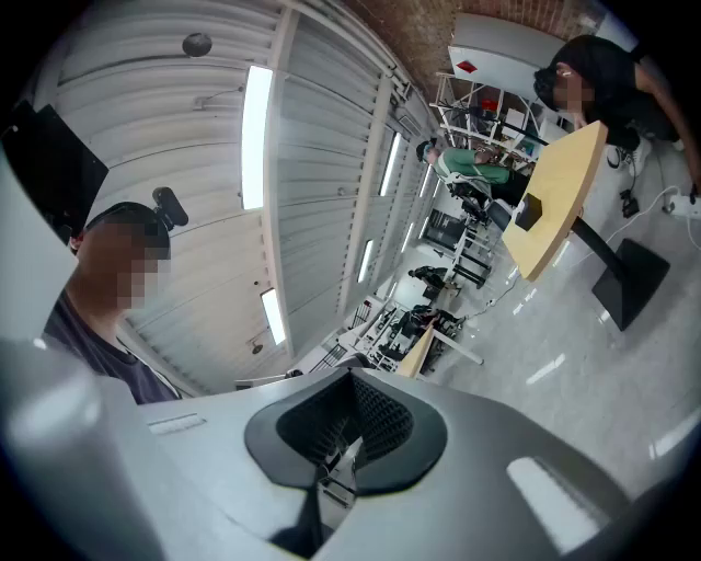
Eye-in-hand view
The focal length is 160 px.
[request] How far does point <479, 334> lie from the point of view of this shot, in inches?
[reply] 78.0
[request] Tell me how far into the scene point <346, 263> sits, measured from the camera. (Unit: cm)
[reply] 391.5
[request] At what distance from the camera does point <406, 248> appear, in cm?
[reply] 520.4
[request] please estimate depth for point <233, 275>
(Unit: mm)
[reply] 1769
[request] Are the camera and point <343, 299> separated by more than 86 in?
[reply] yes
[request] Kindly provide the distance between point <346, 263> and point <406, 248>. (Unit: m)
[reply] 2.427
